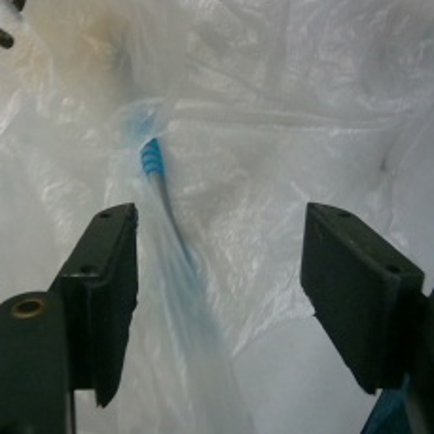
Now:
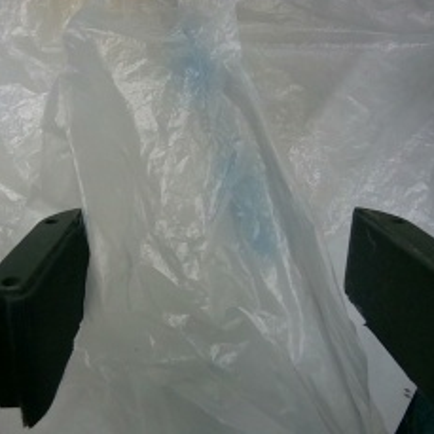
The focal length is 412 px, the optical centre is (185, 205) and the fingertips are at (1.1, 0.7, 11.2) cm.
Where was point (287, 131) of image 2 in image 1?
[229, 218]
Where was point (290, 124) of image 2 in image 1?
[233, 210]
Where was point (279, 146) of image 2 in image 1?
[221, 233]
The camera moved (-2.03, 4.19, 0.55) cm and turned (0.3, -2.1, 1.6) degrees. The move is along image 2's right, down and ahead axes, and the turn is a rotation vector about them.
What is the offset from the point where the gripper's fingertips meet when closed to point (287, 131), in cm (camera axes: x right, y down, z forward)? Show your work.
Same point in image 1: (229, 218)
Lens distortion: small
Corrected for the turn = (229, 218) rotated by (-0.3, 2.1, -1.6) degrees = (245, 219)
Disparity in y = 219 - 131 = 88 px
Pixels from centre = 219 - 205 = 14 px
Depth = (focal length * move down - pixels from centre * move ahead) / disparity = (412 * 4.19 - 14 * 0.55) / 88 = (1726.28 - 7.7) / 88 = 1718.58 / 88 = 19.5 cm
Right of the camera = (x - centre x) * depth / focal length = (287 - 185) * 19.5 / 412 = 4.8 cm
Down from the camera = (y - centre y) * depth / focal length = (131 - 205) * 19.5 / 412 = -3.5 cm
Offset = (right, down, depth) - fingertips = (4.8, -3.5, 19.5) - (1.1, 0.7, 11.2) = (3.7, -4.2, 8.3) cm
Would closing now pinch that exact spot? no
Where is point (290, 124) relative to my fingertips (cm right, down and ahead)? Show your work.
Same point in image 1: (233, 210)
Lens distortion: small
Corrected for the turn = (233, 210) rotated by (-0.3, 2.1, -1.6) degrees = (249, 211)
Disparity in y = 211 - 124 = 87 px
Pixels from centre = 211 - 205 = 6 px
Depth = (focal length * move down - pixels from centre * move ahead) / disparity = (412 * 4.19 - 6 * 0.55) / 87 = (1726.28 - 3.3) / 87 = 1722.98 / 87 = 19.8 cm
Right of the camera = (x - centre x) * depth / focal length = (290 - 185) * 19.8 / 412 = 5.0 cm
Down from the camera = (y - centre y) * depth / focal length = (124 - 205) * 19.8 / 412 = -3.9 cm
Offset = (right, down, depth) - fingertips = (5.0, -3.9, 19.8) - (1.1, 0.7, 11.2) = (3.9, -4.6, 8.6) cm
Would closing now pinch that exact spot? no
